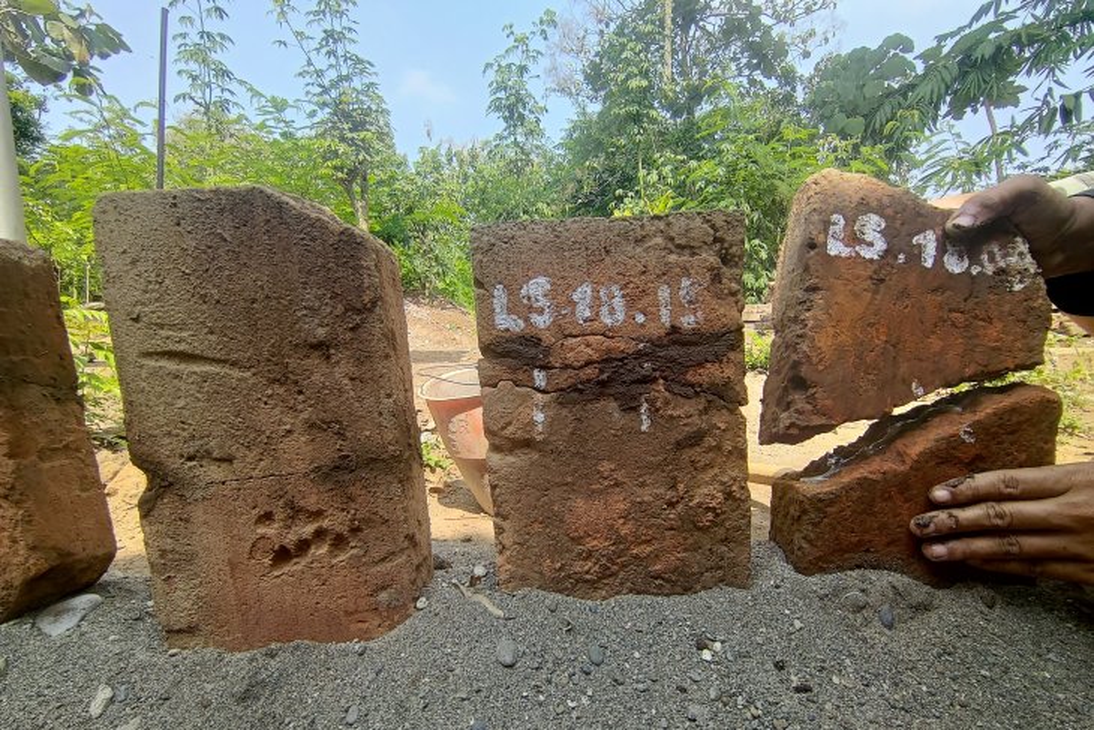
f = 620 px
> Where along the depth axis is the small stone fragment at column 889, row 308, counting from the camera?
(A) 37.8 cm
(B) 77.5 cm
A
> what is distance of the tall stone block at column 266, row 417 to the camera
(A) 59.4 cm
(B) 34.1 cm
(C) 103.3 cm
B
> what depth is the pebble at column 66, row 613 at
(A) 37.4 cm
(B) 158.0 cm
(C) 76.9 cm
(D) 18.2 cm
A
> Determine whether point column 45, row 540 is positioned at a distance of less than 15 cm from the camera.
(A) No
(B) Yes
A
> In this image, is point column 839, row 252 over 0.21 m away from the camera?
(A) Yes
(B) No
A
